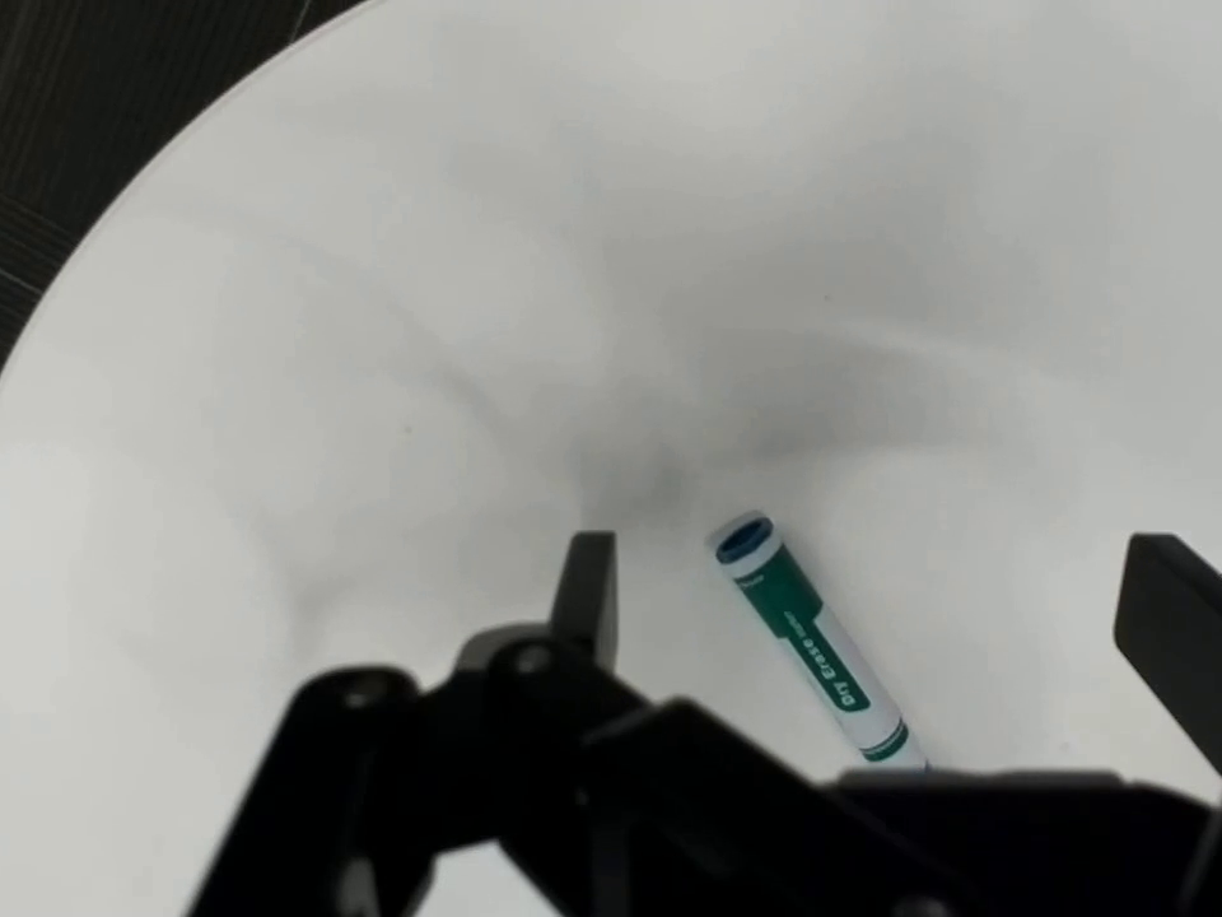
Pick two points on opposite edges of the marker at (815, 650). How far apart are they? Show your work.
Physical span ≈ 2.0 cm
Edge pixels: (795, 664), (846, 630)
Apparent span = √((846 - 795)² + (664 - 630)²) = 61 px
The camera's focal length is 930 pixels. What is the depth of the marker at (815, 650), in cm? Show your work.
Depth = focal length × physical span / apparent span = 930 × 2.0 / 61 = 30.5 cm
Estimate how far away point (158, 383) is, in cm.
28.9
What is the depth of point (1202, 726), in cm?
13.4
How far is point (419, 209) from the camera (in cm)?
27.1
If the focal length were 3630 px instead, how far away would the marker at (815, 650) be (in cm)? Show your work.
Depth = focal length × physical span / apparent span = 3630 × 2.0 / 61 = 119.0 cm
